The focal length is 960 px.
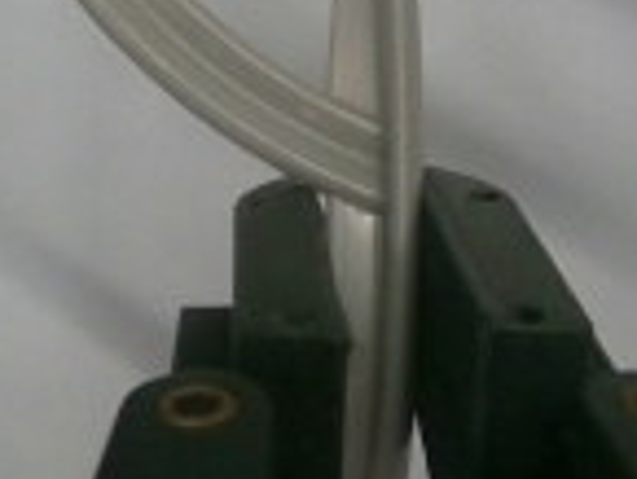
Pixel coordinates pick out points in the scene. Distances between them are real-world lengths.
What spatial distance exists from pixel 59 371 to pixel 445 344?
11.0 cm

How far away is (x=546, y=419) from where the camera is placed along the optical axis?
76 mm

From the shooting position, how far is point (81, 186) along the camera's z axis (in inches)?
7.44

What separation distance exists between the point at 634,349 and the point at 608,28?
6.6 centimetres

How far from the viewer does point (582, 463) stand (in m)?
0.07

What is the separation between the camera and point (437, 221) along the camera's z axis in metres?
0.09

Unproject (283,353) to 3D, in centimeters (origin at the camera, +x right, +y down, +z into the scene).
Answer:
(-0.3, 0.9, 7.6)

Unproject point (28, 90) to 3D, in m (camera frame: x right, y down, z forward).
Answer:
(-0.061, -0.031, 0.198)

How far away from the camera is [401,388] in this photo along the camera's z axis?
90 mm

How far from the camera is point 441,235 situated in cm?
8.9

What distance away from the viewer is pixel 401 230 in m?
0.09

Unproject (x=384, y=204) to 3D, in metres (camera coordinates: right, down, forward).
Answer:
(0.006, -0.003, 0.092)

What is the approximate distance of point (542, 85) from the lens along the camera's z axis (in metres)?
0.19

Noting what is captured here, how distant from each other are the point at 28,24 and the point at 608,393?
0.17m

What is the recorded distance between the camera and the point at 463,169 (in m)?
0.18

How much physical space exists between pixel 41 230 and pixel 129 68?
0.128 ft

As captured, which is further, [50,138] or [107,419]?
[50,138]

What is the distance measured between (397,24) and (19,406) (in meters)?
0.11

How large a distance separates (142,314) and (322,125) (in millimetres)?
95
